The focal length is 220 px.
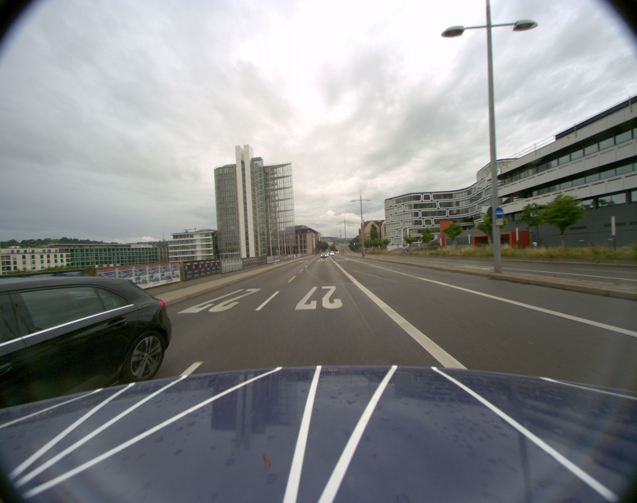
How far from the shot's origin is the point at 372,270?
2081 cm

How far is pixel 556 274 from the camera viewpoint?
552 inches

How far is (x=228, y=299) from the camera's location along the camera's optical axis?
28.8 feet

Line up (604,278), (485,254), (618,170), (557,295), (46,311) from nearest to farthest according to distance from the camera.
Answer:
(46,311) < (557,295) < (604,278) < (485,254) < (618,170)

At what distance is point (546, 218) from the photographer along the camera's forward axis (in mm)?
21378

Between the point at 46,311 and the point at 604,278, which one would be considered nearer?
the point at 46,311

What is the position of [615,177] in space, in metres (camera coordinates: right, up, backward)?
(39.63, 10.19, -30.00)

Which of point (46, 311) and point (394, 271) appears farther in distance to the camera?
point (394, 271)

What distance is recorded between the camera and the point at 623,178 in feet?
95.9

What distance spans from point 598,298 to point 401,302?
554cm

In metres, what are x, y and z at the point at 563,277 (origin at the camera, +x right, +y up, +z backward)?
(13.22, -1.30, -12.14)

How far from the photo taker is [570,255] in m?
18.5

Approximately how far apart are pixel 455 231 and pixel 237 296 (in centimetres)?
4012

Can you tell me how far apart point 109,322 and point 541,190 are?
62.9 metres

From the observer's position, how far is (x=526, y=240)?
143 feet

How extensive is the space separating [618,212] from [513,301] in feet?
141

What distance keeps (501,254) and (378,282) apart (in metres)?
21.6

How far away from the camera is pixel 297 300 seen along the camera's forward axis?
7.99 meters

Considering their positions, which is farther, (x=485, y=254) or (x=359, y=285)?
(x=485, y=254)

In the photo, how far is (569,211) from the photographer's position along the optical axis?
65.9ft

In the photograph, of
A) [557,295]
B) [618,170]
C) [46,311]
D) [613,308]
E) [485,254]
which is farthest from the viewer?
[618,170]

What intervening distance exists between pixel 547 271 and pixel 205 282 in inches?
907

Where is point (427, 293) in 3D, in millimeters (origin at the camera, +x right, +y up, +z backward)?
(4405, -1620, -9169)
